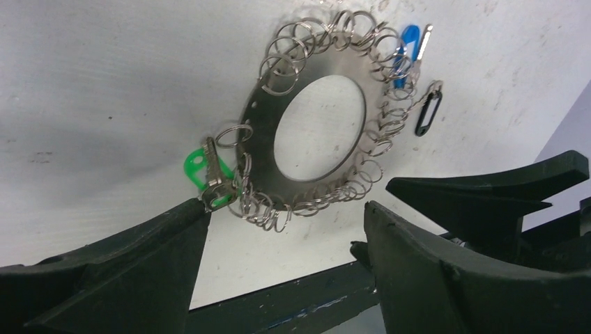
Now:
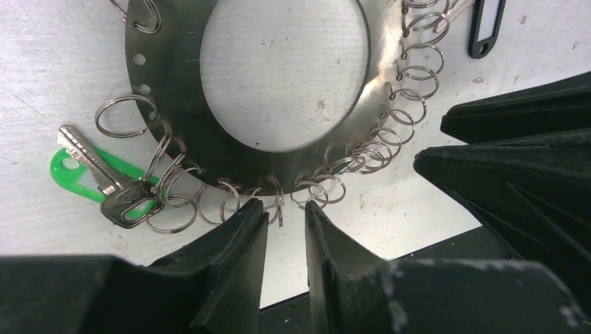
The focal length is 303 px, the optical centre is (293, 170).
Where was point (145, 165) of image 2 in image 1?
[234, 171]
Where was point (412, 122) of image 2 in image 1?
[378, 168]
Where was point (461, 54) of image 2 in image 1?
[411, 131]
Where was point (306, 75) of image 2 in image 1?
[335, 129]
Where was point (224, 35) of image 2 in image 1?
[305, 98]
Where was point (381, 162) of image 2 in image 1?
[355, 195]
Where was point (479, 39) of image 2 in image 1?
[422, 125]
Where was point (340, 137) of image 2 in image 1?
[340, 170]
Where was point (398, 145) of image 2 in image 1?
[370, 182]
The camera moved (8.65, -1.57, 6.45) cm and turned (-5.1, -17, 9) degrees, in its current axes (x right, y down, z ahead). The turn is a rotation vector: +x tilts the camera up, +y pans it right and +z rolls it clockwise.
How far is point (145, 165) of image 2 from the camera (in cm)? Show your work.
In image 1: (234, 171)
Lens distortion: small
Corrected for the turn = (234, 171) rotated by (5.1, 17, -9) degrees = (323, 146)
Shift in x = 323 - 145 = 178 px
Pixels from centre = 323 - 293 = 30 px
Depth = (focal length · move right - pixels from centre · move ahead) / shift = (303 · 8.65 - 30 · 6.45) / 178 = (2620.95 - 193.5) / 178 = 2427.45 / 178 = 13.6 cm
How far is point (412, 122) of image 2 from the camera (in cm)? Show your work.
In image 1: (378, 168)
Lens distortion: small
Corrected for the turn = (378, 168) rotated by (5.1, 17, -9) degrees = (484, 115)
Shift in x = 484 - 412 = 72 px
Pixels from centre = 484 - 293 = 191 px
Depth = (focal length · move right - pixels from centre · move ahead) / shift = (303 · 8.65 - 191 · 6.45) / 72 = (2620.95 - 1231.95) / 72 = 1389 / 72 = 19.3 cm
